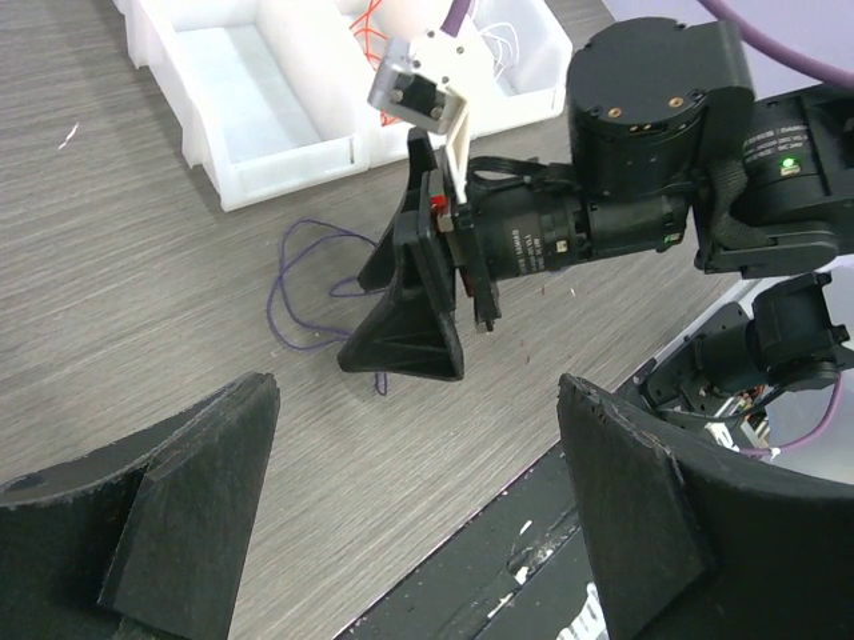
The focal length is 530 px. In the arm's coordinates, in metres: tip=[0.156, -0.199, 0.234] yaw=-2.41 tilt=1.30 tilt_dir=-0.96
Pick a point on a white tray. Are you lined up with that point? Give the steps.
White tray: at (264, 80)
Where the gripper would land if lowered vertically: (283, 474)
Gap right in the image ≈ -0.048 m
Gap up in the image ≈ 0.310 m
Image right, in the arm's axes = (cos(yaw), sin(yaw)) = (cos(-2.41), sin(-2.41)) = (-0.744, -0.668)
Image up, in the arm's axes = (-sin(yaw), cos(yaw)) = (0.668, -0.744)
Move = gap right × image right + gap up × image up = -0.048 × (-0.744, -0.668) + 0.310 × (0.668, -0.744) = (0.243, -0.199) m
Target = tip + move = (0.156, -0.199) + (0.243, -0.199) = (0.399, -0.398) m
Distance to move = √(0.243² + (-0.199)²) = 0.314 m
Lined up (within 0.02 m)? 0.314 ≥ 0.02, so no
